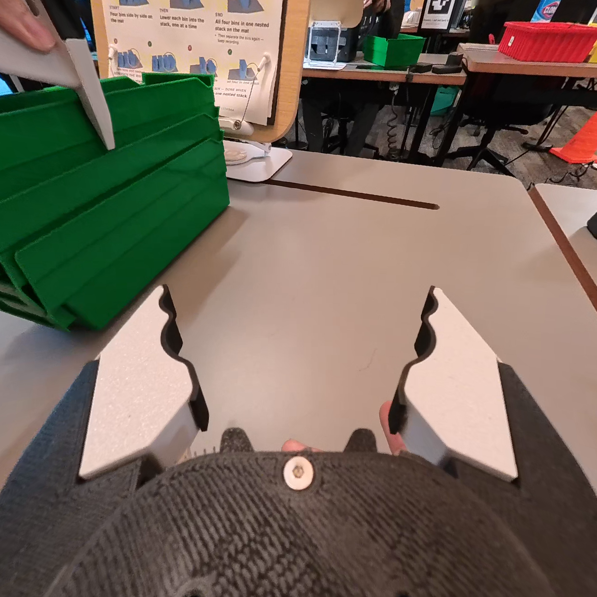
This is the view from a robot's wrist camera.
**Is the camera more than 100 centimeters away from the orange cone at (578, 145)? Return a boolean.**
True

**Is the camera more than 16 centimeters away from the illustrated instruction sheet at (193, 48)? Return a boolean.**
True

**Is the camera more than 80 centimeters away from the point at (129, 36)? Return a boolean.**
False

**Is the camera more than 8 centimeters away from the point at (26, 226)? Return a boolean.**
True

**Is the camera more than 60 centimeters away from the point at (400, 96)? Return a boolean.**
True

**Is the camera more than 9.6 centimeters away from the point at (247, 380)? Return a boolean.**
True

